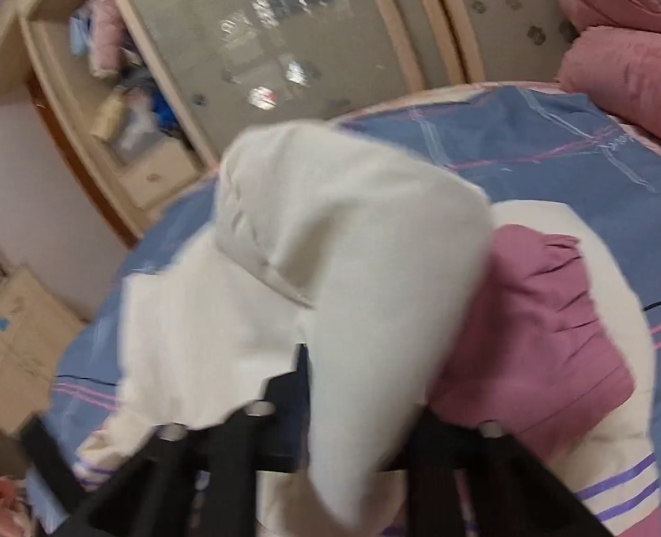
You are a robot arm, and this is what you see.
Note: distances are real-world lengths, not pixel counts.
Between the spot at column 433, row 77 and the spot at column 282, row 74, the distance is 49.5 cm.
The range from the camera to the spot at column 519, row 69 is 66.4 cm.
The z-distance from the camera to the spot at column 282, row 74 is 77.7 cm.
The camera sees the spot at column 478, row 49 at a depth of 65.2 cm.
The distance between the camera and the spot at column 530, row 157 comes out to 35.2 cm.
